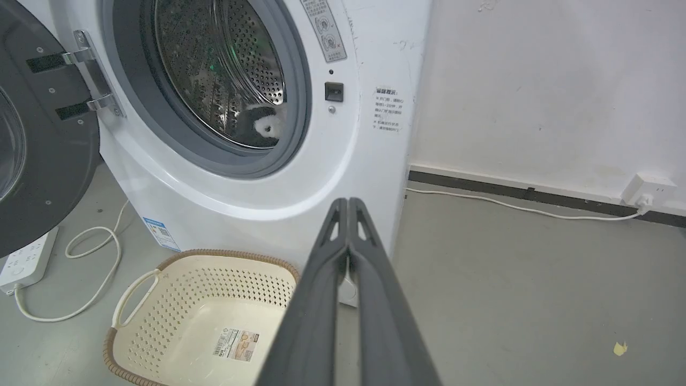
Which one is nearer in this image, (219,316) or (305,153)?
(305,153)

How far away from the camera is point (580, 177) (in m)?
0.77

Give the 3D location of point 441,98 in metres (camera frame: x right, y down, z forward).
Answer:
(0.281, -0.329, 0.757)

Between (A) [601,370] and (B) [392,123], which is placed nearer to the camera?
(B) [392,123]

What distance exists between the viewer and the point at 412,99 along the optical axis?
11.19 inches

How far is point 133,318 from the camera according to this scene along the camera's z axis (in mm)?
452

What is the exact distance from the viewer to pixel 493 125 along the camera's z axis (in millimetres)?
762

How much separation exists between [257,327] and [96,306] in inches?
16.29

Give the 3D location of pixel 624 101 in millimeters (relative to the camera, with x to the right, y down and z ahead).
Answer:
(721, -285, 639)

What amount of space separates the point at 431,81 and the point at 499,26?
0.637ft

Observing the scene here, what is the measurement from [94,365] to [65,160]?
1.374 ft

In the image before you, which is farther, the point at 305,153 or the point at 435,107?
the point at 435,107

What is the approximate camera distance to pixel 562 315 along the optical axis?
1.945 ft

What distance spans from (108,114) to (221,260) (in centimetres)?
33.2

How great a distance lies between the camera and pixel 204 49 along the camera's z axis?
1.554 feet

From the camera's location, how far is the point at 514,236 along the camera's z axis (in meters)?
0.76

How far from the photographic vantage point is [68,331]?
0.56m

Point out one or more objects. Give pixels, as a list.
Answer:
- white power strip (24,262)
